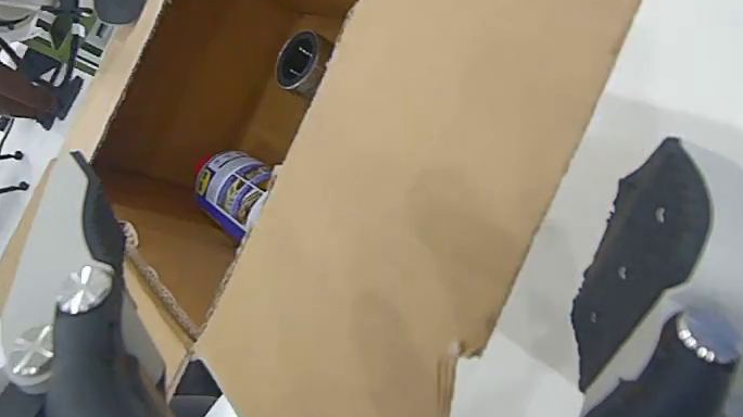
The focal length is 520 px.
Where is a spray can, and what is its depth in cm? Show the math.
Pixel: (234, 182)
Edges: (213, 219), (249, 156)
Size in the image = √((249 − 213)² + (219 − 156)²) = 73 px
Real size ≈ 5.8 cm
Distance = focal length × real size / size in the image = 520 × 5.8 / 73 = 41.3 cm
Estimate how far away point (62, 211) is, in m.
0.10
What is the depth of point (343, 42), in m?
0.23
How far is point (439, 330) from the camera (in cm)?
15.3
